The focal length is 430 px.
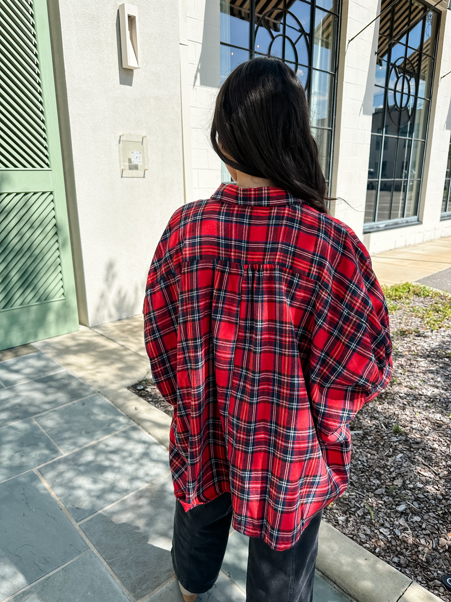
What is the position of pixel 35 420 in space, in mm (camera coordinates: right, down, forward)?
(-1314, 823, 2961)

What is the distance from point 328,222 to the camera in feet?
3.45

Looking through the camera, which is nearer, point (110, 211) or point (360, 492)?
point (360, 492)

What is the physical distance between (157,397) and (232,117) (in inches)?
102

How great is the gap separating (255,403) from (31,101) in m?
4.03

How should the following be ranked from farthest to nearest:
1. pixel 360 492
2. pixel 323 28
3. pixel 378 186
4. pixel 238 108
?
pixel 378 186, pixel 323 28, pixel 360 492, pixel 238 108

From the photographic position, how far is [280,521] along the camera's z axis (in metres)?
1.13

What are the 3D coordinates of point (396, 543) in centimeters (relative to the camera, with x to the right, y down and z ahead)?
(79, 111, 197)

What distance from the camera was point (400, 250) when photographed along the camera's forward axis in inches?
378

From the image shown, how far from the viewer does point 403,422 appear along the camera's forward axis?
117 inches

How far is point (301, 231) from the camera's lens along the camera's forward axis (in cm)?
104

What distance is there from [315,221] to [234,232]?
0.67ft

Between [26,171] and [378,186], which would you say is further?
[378,186]

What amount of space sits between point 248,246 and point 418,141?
1061 cm

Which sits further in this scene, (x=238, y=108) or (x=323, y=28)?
(x=323, y=28)

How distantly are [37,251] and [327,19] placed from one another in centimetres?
629

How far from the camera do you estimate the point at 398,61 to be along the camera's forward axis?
8.75 meters

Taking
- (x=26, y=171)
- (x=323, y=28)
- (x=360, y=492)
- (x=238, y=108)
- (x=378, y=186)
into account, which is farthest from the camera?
(x=378, y=186)

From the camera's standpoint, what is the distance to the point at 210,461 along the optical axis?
4.37 feet

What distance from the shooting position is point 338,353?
1.10 metres

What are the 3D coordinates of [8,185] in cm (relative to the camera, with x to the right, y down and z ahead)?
(-198, -105, 392)

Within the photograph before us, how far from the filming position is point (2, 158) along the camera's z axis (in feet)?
12.7

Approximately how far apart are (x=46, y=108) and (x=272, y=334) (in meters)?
4.00
